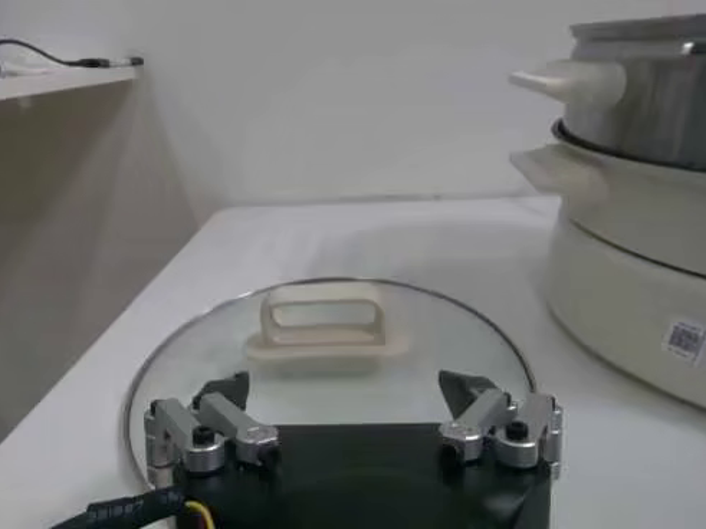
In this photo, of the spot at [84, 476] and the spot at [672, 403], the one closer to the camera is the spot at [84, 476].
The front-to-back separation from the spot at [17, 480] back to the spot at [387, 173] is 42.1 cm.
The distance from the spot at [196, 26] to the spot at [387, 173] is 32.4 cm.
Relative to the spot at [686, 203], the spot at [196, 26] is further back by 34.8 cm.
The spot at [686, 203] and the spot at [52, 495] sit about 38.6 cm from each other.
